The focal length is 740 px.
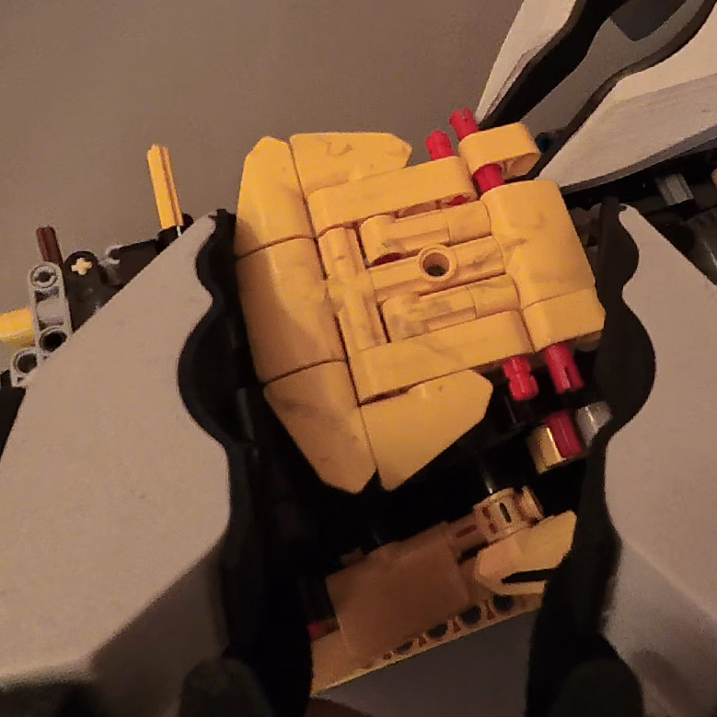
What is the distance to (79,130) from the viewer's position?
22.2 centimetres

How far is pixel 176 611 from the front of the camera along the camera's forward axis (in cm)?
7.1

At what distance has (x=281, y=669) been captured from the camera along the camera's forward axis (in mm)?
138

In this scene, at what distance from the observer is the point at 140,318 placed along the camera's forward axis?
0.342ft

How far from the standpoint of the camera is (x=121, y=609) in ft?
0.23

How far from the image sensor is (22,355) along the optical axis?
17.3 cm

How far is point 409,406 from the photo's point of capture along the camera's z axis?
12.5cm

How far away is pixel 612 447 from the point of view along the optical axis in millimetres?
81

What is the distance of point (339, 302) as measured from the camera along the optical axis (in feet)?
0.43
